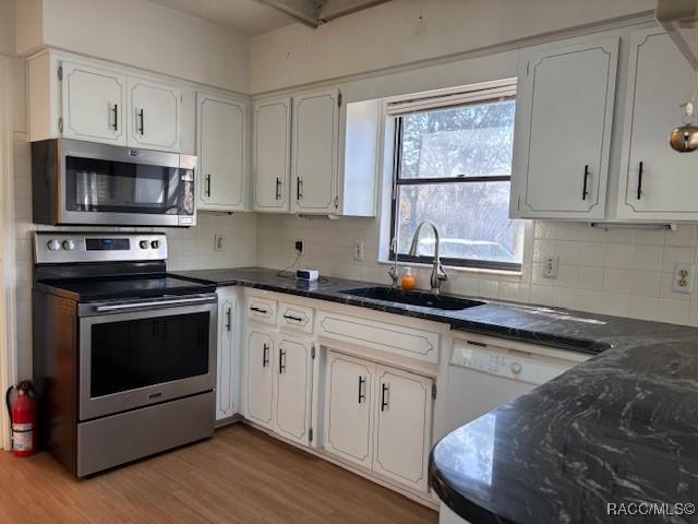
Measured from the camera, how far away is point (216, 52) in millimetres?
3396

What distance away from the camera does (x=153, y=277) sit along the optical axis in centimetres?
325

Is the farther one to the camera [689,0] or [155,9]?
[155,9]

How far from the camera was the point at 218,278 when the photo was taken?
320 centimetres

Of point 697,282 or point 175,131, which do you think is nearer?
point 697,282

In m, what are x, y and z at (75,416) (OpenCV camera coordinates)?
(-1.35, 0.76, 2.53)

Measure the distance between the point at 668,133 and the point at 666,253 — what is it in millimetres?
552

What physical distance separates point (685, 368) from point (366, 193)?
2125 millimetres

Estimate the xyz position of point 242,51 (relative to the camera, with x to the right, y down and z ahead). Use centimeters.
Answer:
(-74, -146, 357)

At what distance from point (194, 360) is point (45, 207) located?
115 cm

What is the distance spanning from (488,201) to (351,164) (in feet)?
2.79

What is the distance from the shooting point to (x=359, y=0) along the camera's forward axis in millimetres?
2729

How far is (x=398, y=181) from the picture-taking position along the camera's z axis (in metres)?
3.31

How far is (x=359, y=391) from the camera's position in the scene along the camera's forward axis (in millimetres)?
2648

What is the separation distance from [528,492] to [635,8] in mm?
2072

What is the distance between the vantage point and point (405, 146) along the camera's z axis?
3297mm

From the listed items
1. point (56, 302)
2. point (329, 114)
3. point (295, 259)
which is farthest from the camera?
point (295, 259)

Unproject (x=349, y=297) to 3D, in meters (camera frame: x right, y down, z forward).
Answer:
(0.00, 0.18, 2.62)

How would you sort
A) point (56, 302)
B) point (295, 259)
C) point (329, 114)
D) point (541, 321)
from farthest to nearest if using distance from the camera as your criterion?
point (295, 259)
point (329, 114)
point (56, 302)
point (541, 321)

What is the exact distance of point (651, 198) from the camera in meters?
2.00

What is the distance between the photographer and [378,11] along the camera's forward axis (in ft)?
9.32

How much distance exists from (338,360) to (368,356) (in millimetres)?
227

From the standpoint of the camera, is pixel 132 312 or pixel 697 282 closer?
pixel 697 282
